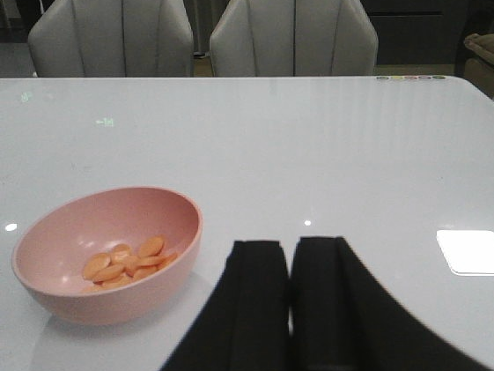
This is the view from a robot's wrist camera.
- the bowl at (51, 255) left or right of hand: left
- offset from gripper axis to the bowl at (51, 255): 175 mm to the left, then 116 mm down
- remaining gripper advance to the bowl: 181 mm
